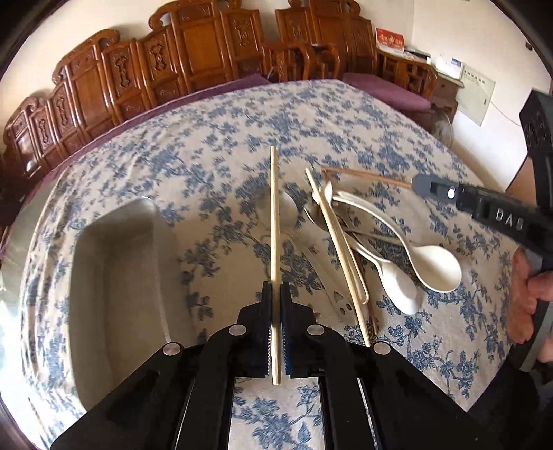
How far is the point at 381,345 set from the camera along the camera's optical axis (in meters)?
0.066

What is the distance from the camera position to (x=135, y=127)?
17.87 inches

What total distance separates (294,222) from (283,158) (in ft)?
0.386

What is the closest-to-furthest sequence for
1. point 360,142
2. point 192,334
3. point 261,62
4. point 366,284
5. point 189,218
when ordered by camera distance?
1. point 192,334
2. point 366,284
3. point 189,218
4. point 360,142
5. point 261,62

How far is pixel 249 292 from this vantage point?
18.7 cm

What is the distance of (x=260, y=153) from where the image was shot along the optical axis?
0.305 metres

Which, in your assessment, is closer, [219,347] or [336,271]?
[219,347]

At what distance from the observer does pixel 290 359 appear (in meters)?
0.068

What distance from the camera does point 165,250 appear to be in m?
0.176

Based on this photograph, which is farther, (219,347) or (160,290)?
(160,290)

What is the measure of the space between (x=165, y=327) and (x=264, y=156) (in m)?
0.260

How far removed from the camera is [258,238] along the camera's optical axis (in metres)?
0.219

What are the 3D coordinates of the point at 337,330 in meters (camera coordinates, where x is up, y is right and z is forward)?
(-0.080, 0.052, 0.162)

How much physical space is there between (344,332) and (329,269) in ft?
0.201

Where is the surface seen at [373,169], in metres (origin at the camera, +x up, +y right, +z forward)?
(0.095, 0.140, 0.275)

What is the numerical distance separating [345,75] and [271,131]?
104.9 cm

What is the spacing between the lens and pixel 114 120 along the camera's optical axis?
82.4 centimetres
